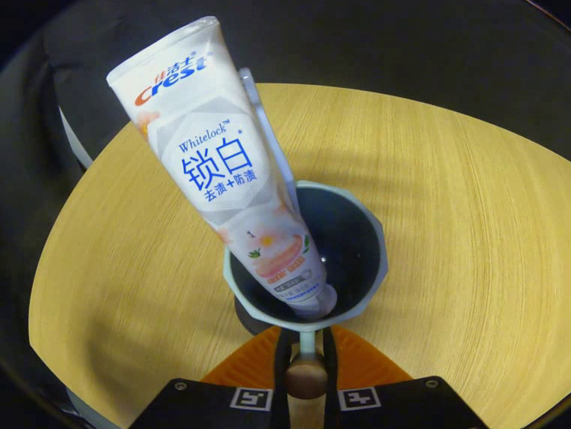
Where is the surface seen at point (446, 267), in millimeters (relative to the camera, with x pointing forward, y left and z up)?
(174, -141, -52)

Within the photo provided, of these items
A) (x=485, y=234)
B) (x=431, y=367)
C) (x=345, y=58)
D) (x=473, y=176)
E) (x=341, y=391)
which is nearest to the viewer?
(x=341, y=391)

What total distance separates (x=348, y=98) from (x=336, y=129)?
0.314 feet

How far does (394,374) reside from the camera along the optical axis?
0.241ft

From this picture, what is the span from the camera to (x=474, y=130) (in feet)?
0.887

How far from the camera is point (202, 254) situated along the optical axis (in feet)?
0.694

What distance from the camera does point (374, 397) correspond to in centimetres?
5.8

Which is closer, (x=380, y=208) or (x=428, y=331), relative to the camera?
(x=428, y=331)

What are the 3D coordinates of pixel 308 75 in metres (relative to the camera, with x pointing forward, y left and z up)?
(0.347, -0.035, 0.268)

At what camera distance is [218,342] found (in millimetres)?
168

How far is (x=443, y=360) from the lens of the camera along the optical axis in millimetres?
129

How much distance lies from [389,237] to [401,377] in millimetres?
146

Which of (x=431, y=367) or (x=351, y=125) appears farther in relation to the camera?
(x=351, y=125)

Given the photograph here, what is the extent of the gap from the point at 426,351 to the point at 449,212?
5.99 inches

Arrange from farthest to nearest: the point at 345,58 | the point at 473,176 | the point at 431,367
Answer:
1. the point at 345,58
2. the point at 473,176
3. the point at 431,367

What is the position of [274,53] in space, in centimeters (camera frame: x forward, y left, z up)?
(31.4, 2.4, 29.9)

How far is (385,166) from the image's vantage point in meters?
0.242

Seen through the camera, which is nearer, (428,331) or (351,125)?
(428,331)

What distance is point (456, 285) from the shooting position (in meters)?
0.163

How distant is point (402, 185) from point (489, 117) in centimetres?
28.1

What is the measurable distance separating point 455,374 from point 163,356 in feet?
0.845

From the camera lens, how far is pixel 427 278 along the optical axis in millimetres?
172

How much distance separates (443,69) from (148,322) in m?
0.510
